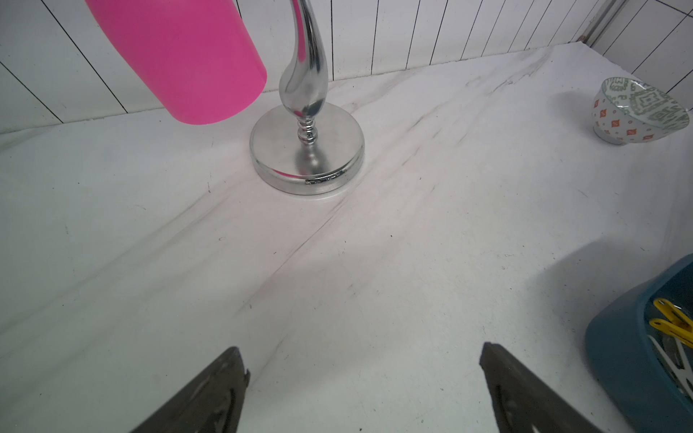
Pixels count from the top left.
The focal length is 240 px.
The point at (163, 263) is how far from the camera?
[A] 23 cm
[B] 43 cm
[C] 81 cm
[A]
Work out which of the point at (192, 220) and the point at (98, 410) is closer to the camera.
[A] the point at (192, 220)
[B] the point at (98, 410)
[B]
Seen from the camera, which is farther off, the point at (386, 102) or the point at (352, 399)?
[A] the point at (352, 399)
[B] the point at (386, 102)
[B]
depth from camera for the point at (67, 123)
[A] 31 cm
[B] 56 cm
[A]
